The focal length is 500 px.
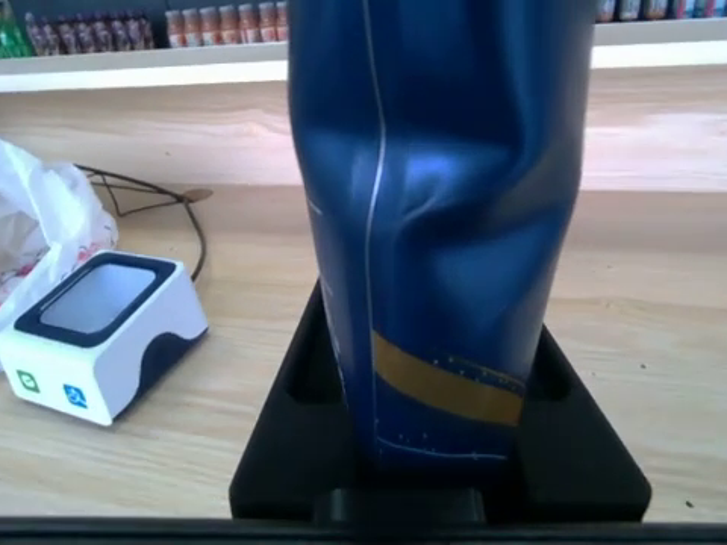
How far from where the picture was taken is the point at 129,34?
70.82 inches

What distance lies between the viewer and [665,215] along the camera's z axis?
49.4cm

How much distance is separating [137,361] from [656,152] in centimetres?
53.6

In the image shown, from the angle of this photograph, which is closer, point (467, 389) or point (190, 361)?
point (467, 389)

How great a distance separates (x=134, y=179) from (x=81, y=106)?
13.3cm

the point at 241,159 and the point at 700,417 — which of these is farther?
the point at 241,159

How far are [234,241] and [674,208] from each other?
0.48 metres

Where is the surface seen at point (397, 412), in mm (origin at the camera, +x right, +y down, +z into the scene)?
(4, 18, 62)

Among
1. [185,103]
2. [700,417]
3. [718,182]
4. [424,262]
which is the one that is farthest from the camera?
[185,103]

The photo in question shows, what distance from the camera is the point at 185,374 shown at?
387 mm

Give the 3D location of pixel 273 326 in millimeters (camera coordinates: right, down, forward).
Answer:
(-77, 46, 424)

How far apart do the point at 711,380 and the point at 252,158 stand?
56.2 centimetres

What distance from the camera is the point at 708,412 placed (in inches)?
11.98

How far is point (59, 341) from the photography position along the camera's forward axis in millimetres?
338

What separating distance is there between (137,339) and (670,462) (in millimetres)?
351

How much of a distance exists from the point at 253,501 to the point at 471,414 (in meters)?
0.03

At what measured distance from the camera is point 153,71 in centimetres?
51.6

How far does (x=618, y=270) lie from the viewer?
0.43m

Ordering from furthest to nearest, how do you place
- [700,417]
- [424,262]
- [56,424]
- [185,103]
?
[185,103] > [56,424] > [700,417] > [424,262]

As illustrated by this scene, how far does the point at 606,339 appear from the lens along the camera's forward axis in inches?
14.38

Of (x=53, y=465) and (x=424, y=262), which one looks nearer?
(x=424, y=262)

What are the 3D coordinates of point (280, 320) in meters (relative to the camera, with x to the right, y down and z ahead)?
(-0.071, 0.042, 0.429)

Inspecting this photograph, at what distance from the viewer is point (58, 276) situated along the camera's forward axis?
45.3cm
